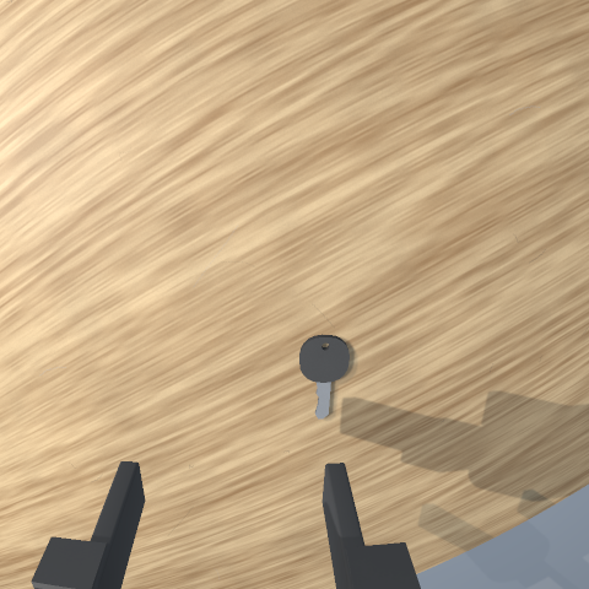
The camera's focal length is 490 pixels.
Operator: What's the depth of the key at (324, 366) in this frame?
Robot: Around 25.3 cm.
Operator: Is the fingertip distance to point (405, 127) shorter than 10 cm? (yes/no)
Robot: No.
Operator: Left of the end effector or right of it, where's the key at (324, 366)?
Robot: Right.
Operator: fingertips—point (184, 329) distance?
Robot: Around 10.5 cm.
